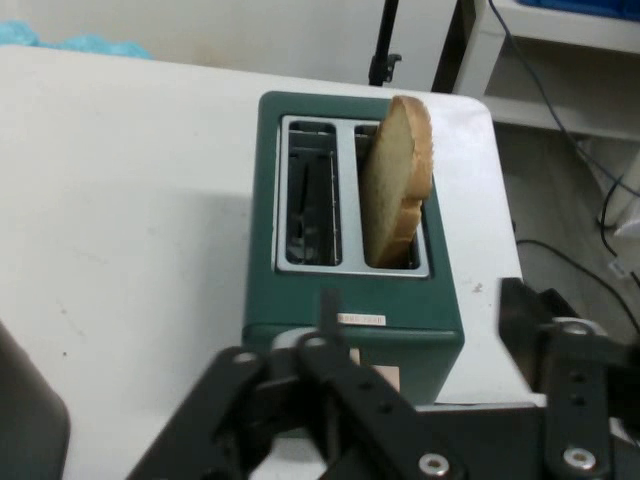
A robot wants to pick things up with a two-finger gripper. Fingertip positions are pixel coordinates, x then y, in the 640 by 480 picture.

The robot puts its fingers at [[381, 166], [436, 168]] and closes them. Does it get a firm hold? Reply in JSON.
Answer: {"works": true}

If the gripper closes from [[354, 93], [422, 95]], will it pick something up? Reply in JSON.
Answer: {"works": false, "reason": "misses"}

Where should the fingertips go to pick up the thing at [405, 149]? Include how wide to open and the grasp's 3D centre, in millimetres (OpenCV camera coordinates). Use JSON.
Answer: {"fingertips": [[378, 153], [437, 156]], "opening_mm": 38, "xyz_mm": [57, -55, 393]}

